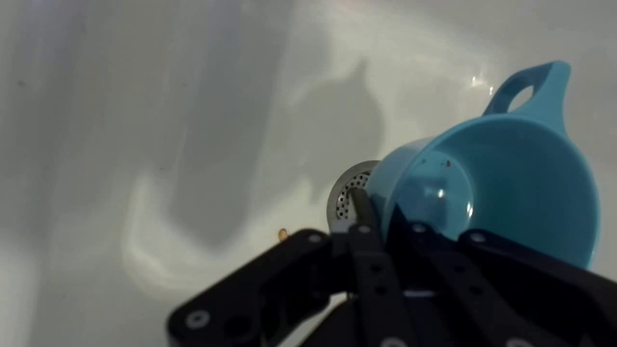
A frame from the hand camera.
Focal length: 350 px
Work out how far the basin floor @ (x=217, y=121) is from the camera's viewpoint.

Approximately 0.344m.

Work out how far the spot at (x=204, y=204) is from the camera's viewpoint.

Approximately 0.355m.

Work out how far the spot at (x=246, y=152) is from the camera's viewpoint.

Approximately 0.358m.

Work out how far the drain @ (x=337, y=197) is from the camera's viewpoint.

Approximately 0.403m.

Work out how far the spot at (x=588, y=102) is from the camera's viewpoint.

Approximately 0.463m.

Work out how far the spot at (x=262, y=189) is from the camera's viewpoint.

Approximately 0.372m.

